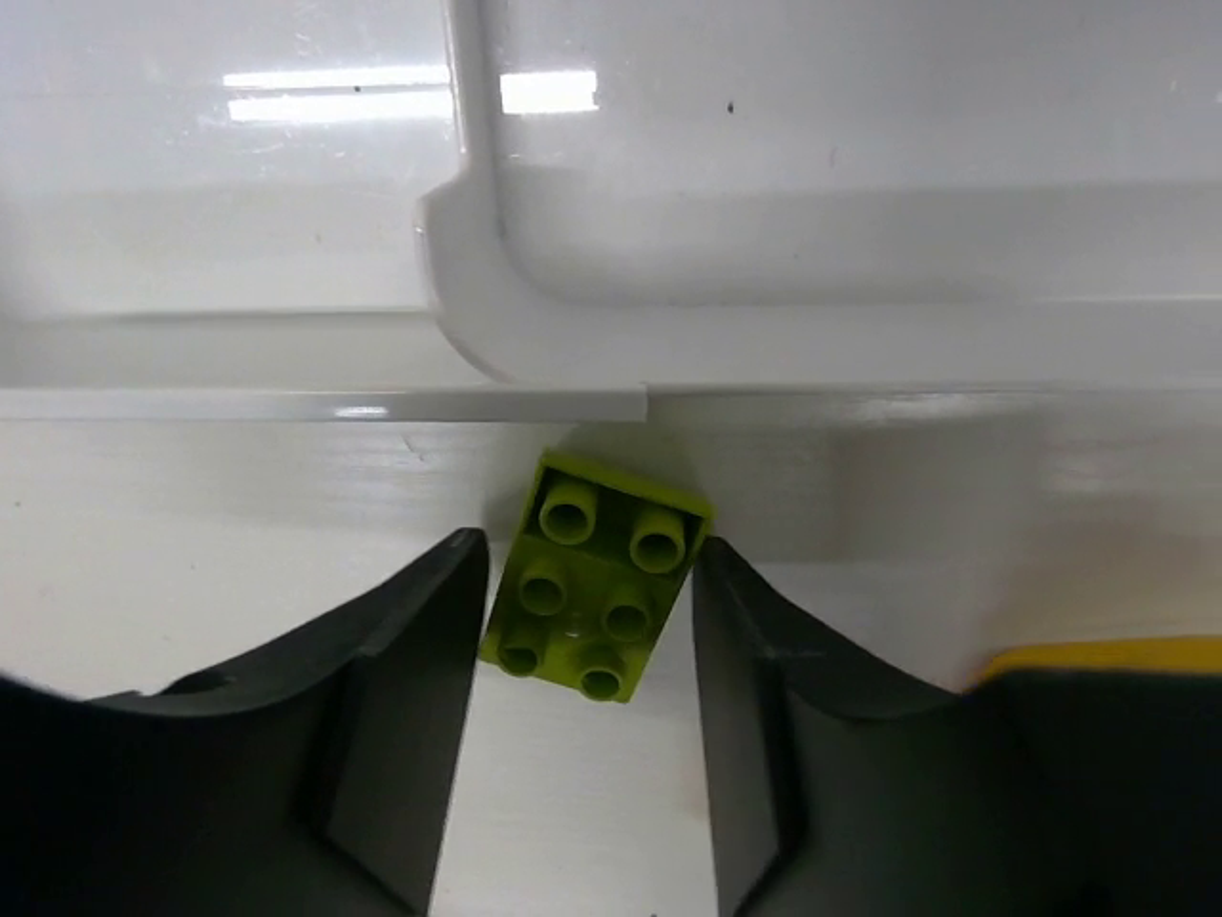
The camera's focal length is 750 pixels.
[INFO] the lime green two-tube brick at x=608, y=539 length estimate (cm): 4.5
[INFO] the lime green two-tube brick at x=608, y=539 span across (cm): 3.2
